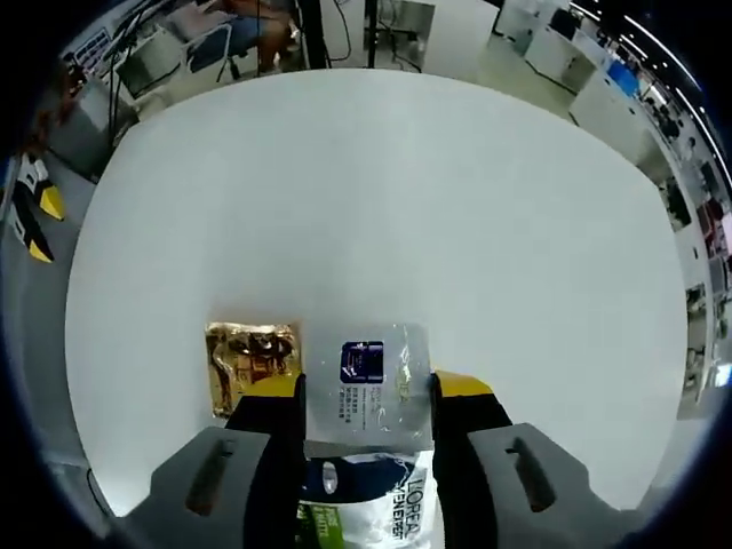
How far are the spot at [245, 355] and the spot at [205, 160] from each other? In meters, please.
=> They're about 0.17 meters apart.
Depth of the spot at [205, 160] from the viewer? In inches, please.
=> It's about 6 inches away.
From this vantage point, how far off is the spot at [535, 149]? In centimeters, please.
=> Estimated at 18 centimeters.
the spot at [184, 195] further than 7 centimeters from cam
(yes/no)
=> yes
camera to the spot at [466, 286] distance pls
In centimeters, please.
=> Roughly 14 centimeters.
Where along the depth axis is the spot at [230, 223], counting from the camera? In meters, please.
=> It's roughly 0.15 meters from the lens.
